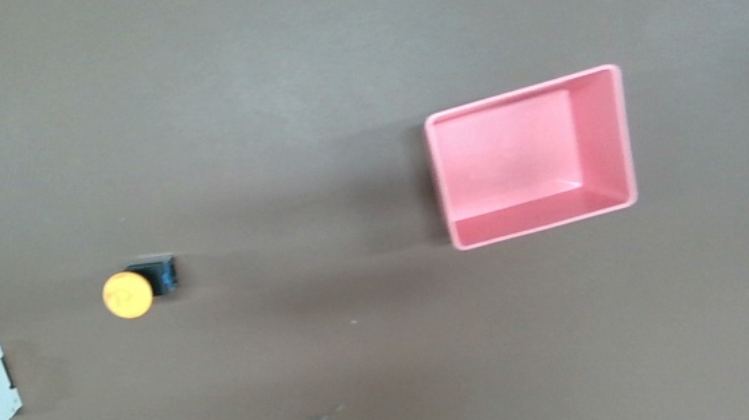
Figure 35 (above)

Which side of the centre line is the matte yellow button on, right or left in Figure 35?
left

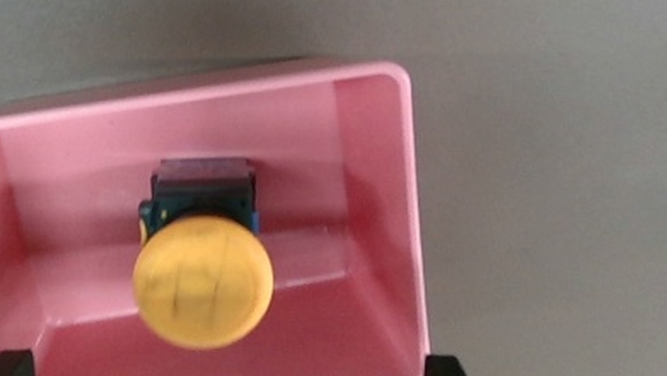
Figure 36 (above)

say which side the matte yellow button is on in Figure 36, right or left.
left

